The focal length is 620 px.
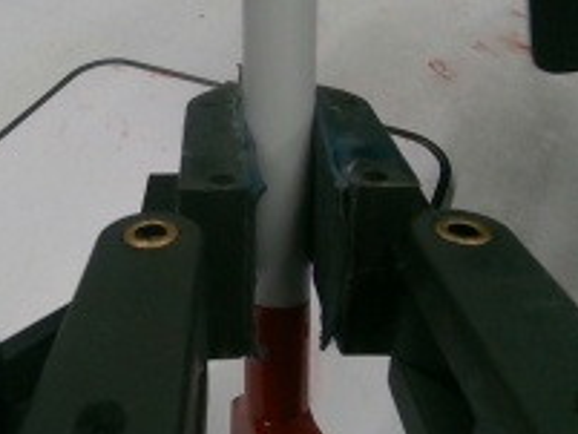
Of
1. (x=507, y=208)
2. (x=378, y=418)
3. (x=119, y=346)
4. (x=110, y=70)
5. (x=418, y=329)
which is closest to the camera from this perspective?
(x=119, y=346)

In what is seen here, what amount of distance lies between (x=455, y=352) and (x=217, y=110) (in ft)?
0.165

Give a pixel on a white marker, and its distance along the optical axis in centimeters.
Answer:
[277, 81], 8.4 centimeters

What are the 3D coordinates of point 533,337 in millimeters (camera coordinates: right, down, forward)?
(22, 11, 58)

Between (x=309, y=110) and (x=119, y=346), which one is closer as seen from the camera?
(x=119, y=346)

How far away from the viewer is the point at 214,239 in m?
0.076

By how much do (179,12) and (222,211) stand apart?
254 mm

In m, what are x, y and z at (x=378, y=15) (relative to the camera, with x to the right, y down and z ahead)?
(0.043, -0.098, 0.302)

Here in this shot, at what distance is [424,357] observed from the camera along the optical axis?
76mm

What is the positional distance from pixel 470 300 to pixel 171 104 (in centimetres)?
19.9

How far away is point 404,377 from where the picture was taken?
0.081m

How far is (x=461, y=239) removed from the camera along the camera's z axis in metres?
0.073

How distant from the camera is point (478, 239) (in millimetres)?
73

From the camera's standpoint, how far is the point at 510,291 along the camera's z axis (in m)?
0.064

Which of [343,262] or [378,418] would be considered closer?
[343,262]

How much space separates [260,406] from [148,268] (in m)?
0.042

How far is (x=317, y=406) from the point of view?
0.158 meters

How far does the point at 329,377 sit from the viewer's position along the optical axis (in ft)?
0.538
